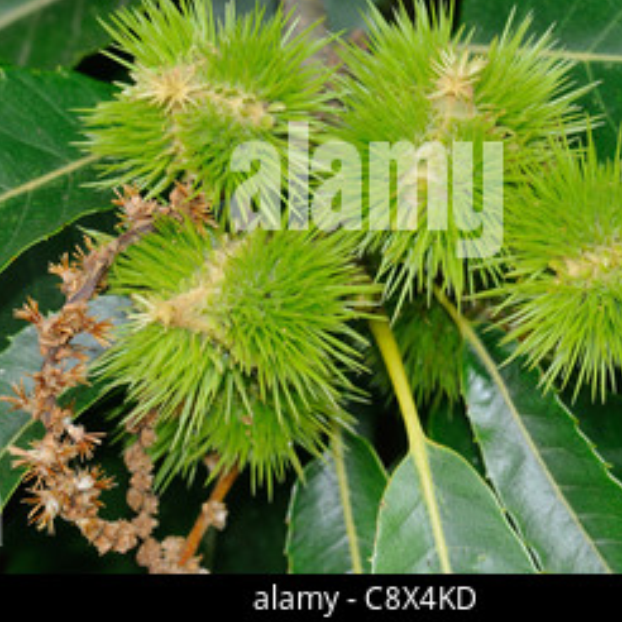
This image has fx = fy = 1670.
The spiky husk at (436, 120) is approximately 5.0 centimeters in width.
